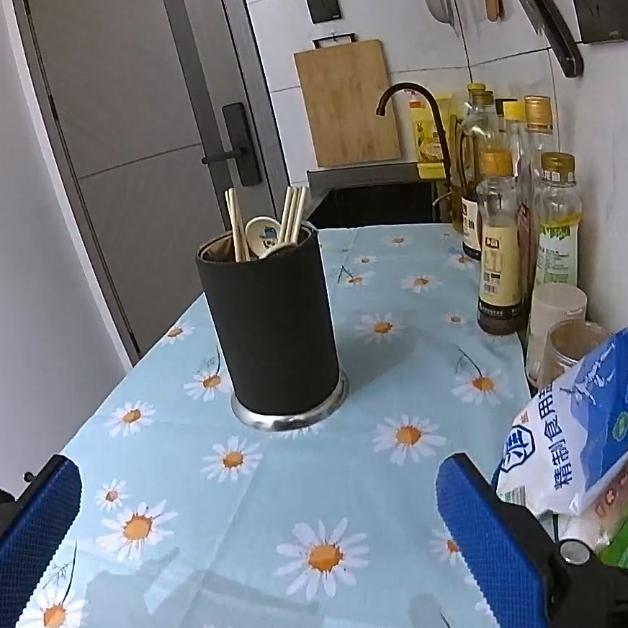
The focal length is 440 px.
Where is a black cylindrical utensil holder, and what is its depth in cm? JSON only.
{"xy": [274, 329], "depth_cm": 36.2}
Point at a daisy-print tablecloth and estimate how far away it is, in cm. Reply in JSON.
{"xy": [297, 495], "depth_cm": 33.3}
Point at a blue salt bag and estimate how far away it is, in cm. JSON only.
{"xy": [593, 423], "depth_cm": 21.1}
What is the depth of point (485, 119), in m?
0.521
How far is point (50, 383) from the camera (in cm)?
167.8
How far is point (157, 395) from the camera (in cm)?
50.3
